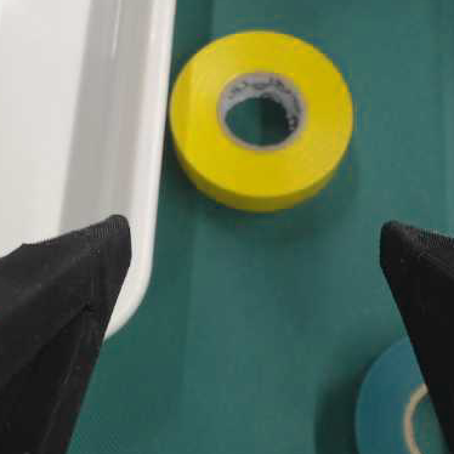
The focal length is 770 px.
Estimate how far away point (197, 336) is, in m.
0.295
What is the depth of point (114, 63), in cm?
33.0
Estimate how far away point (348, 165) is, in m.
0.324
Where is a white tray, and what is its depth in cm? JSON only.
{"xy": [18, 32], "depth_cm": 33.4}
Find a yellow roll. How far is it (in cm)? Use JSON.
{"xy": [256, 63], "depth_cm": 31.7}
